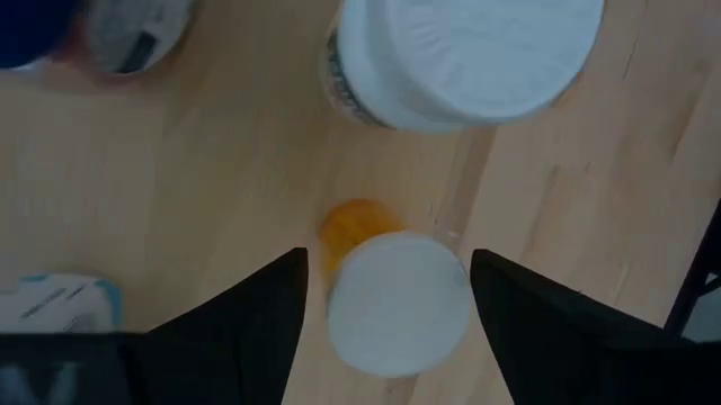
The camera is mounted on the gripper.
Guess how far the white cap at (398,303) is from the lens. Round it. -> 10 centimeters
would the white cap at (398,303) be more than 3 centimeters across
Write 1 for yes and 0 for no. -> 1
